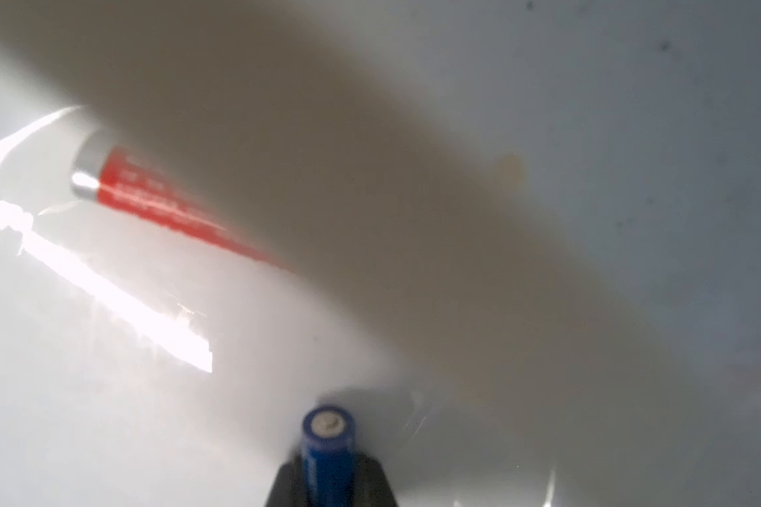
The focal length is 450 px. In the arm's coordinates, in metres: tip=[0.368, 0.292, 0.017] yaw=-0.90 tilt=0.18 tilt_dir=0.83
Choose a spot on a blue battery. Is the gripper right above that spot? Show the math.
Blue battery: at (327, 443)
Where the gripper would land: (318, 475)
Gap right in the picture ≈ 0.003 m
Gap up in the picture ≈ 0.015 m
Picture right, in the arm's axes = (cos(yaw), sin(yaw)) = (cos(-0.90), sin(-0.90)) = (0.622, -0.783)
Picture up, in the arm's axes = (-sin(yaw), cos(yaw)) = (0.783, 0.622)
Move = gap right · picture right + gap up · picture up = 0.003 · (0.622, -0.783) + 0.015 · (0.783, 0.622) = (0.014, 0.007) m
New position = tip + move = (0.368, 0.292) + (0.014, 0.007) = (0.382, 0.299) m
Distance to move = √(0.014² + 0.007²) = 0.016 m
Lined up (within 0.02 m)? 0.016 < 0.02, so yes
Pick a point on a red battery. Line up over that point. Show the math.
Red battery: at (159, 205)
Where the gripper would land: (318, 475)
Gap right in the picture ≈ -0.027 m
Gap up in the picture ≈ 0.056 m
Picture right, in the arm's axes = (cos(yaw), sin(yaw)) = (cos(-0.90), sin(-0.90)) = (0.622, -0.783)
Picture up, in the arm's axes = (-sin(yaw), cos(yaw)) = (0.783, 0.622)
Move = gap right · picture right + gap up · picture up = -0.027 · (0.622, -0.783) + 0.056 · (0.783, 0.622) = (0.027, 0.056) m
New position = tip + move = (0.368, 0.292) + (0.027, 0.056) = (0.395, 0.348) m
Distance to move = √(0.027² + 0.056²) = 0.062 m
Lined up before the move (within 0.02 m)? 0.062 ≥ 0.02, so no
